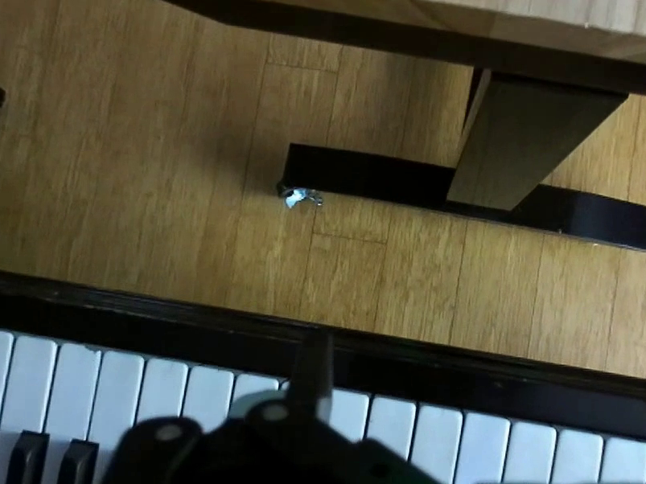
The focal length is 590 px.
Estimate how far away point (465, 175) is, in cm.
70.0
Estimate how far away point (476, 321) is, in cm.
102.8
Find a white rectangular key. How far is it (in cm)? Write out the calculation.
Location: (485, 428)
Edges: (459, 451), (504, 458)
Size in the image = sqrt((504 - 459)^2 + (458 - 451)^2) = 46 px
Real size: about 2.3 cm
Depth = focal length * real size / size in the image = 590 * 2.3 / 46 = 29.5 cm
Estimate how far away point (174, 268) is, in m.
1.06
